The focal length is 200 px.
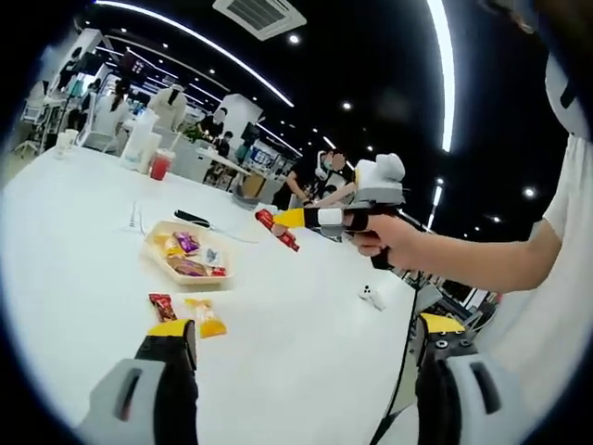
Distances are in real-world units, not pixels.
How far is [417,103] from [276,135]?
4.080 meters

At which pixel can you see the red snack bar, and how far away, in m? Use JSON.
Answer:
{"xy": [287, 239], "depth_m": 0.289}

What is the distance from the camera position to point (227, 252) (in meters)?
0.452

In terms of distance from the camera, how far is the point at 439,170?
11.071ft

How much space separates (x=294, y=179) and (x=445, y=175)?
12.068ft

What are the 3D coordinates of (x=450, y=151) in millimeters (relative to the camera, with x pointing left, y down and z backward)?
(-2098, -1091, -2027)

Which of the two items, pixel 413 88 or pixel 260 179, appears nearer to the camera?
pixel 413 88

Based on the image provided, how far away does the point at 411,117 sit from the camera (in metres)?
2.553

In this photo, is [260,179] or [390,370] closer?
[390,370]

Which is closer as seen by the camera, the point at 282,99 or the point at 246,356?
the point at 246,356

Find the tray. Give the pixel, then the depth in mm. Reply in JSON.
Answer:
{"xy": [153, 252], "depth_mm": 289}

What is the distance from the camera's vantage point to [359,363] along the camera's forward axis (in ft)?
1.121

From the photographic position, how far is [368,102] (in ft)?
9.486

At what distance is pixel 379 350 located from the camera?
0.418 m

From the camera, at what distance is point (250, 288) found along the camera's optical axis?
41.7cm

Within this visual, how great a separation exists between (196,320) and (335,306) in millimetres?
413

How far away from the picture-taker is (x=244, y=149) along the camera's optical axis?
3.824 metres

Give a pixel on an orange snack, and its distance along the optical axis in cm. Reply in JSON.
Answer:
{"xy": [206, 318], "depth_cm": 24.9}

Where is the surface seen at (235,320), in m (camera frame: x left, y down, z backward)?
(0.118, 0.161, -0.304)

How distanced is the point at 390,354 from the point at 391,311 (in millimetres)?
354
